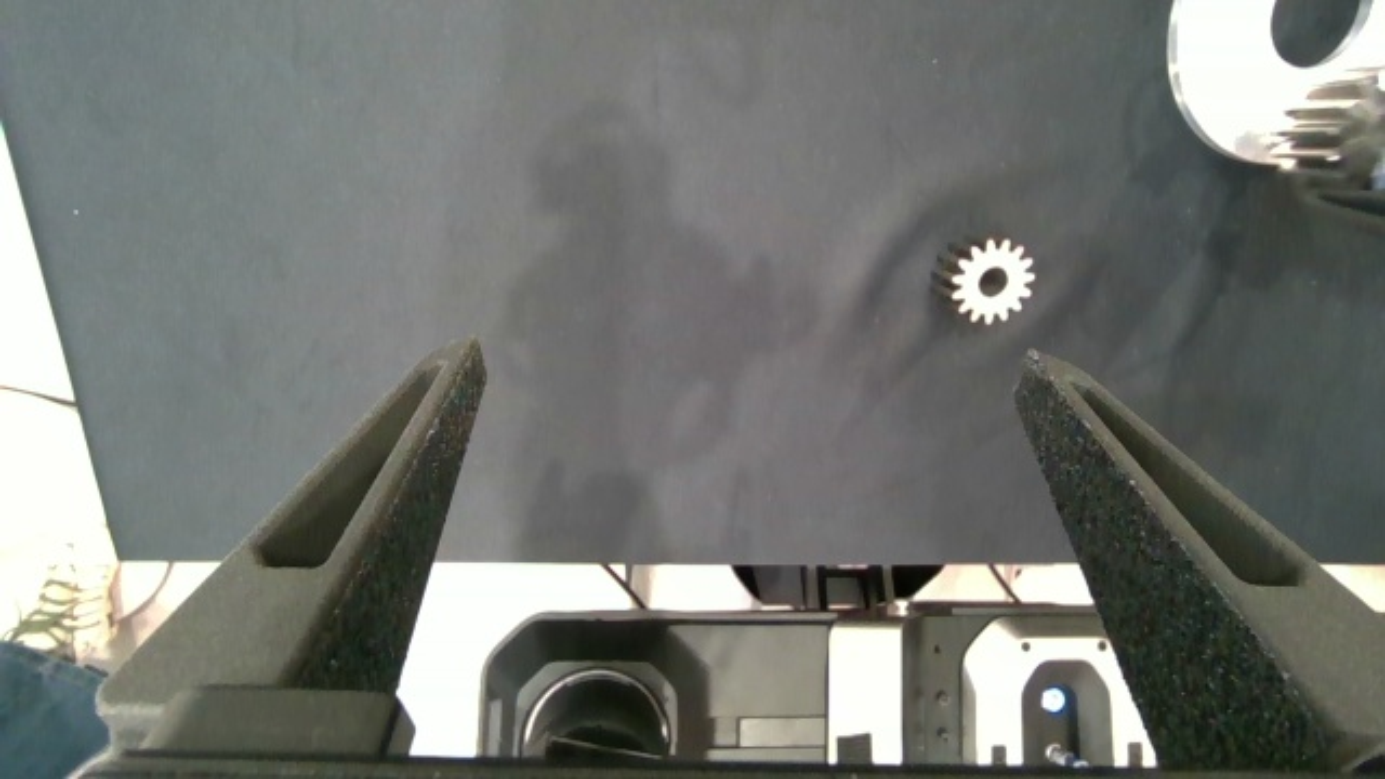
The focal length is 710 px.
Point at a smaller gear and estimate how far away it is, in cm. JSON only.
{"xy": [983, 278], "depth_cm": 35.1}
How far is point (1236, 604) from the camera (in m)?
0.07
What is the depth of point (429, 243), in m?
0.34
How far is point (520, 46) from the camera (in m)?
0.31
